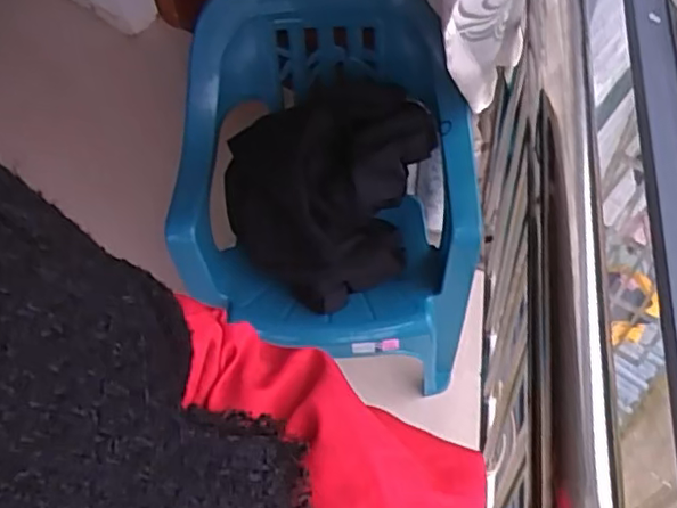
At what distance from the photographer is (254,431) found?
0.949 feet

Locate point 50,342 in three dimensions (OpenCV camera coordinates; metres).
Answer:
(-0.092, 0.028, 0.225)

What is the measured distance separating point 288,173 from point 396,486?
879 millimetres

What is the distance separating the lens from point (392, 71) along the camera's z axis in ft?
3.918

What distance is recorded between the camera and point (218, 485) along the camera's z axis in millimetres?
267

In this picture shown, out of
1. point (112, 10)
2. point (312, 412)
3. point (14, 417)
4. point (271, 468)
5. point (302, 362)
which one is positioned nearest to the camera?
point (14, 417)

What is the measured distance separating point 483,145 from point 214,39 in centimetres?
53.2

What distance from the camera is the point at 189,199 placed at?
1150mm

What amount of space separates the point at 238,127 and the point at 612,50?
2.951ft

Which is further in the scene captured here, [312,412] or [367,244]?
[367,244]

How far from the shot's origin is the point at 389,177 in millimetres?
1145

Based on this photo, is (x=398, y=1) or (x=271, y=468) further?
(x=398, y=1)

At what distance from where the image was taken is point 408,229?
4.228ft

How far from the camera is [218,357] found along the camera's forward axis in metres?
0.395

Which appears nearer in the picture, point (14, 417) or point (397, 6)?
point (14, 417)

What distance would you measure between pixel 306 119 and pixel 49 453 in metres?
1.017

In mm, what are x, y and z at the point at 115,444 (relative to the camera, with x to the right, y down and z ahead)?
(-73, 62, 231)

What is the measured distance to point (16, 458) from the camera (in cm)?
20.8

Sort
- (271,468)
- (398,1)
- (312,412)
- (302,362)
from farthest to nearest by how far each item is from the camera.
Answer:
1. (398,1)
2. (302,362)
3. (312,412)
4. (271,468)

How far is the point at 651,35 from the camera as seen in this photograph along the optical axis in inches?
25.37

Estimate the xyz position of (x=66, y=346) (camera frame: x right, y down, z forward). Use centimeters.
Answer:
(-8.8, 3.0, 22.9)

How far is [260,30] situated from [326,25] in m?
0.110

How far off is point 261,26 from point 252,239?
1.172 feet
